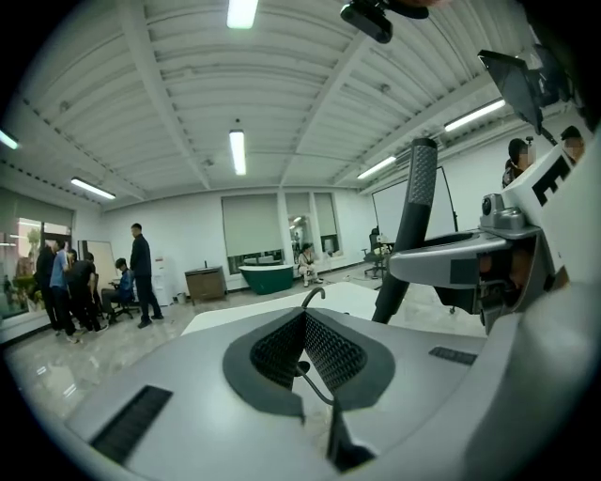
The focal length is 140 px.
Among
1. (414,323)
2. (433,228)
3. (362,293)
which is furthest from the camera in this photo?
(433,228)

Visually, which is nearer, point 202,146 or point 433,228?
point 433,228

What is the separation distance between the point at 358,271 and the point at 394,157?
118.99 inches

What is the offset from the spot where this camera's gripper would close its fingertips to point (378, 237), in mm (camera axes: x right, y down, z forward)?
(1228, -80, 2035)

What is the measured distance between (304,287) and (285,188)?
2.80 metres

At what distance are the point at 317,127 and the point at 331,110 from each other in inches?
15.42

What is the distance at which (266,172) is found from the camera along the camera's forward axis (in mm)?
3238

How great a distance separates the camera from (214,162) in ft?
6.26

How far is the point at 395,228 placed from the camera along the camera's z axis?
1924 millimetres

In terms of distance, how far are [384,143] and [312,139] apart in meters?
1.50

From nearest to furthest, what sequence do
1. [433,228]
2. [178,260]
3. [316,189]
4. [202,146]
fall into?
1. [433,228]
2. [202,146]
3. [178,260]
4. [316,189]

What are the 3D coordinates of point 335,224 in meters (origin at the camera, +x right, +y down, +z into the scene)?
(1.076, -0.452, 4.545)

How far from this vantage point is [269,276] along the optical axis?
9.696ft

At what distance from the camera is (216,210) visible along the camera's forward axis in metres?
3.30

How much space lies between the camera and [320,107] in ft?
4.63

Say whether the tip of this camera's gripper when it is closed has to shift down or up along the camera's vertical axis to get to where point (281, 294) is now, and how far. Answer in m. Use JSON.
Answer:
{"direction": "down", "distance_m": 1.147}

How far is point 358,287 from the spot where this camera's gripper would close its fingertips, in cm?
129.1

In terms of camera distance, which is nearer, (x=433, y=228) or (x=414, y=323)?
(x=414, y=323)

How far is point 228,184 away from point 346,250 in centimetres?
395.3

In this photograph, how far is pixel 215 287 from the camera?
8.800ft

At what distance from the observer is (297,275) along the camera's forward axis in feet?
12.68

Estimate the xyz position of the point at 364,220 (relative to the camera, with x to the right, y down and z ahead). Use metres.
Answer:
(2.241, -0.670, 4.863)

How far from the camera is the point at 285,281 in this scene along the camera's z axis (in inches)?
124.02

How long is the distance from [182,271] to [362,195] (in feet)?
20.00

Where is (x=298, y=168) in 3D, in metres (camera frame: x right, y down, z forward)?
(-0.113, -1.743, 3.307)

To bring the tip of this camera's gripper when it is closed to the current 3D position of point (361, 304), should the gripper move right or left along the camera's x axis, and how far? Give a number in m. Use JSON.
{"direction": "right", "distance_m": 0.480}

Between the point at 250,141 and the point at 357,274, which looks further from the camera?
the point at 357,274
